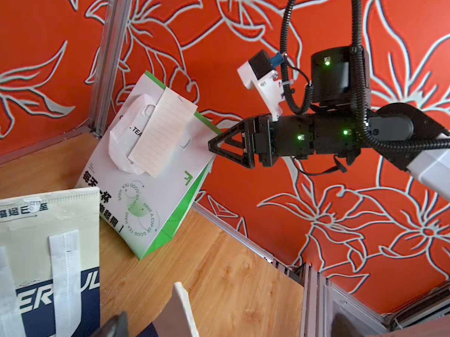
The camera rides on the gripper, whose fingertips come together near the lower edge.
Q1. Left/right offset of the white lined paper receipt seen at [163, 135] with respect to the end effector? Measure in centimetres.
A1. Left by 11.6 cm.

Q2. How far is the green-and-white paper bag seen at [164, 197] beyond where the jaws currently end, along the gripper axis? Measure in centimetres.
A2. 32.8 cm.

Q3. By how much should the gripper move forward to bring its tips level with the white lined paper receipt seen at [163, 135]? Measure in centimetres.
A3. 37.2 cm.

Q4. Check whether the green-and-white paper bag seen at [164, 197] lies right of the TCP.
A4. No.

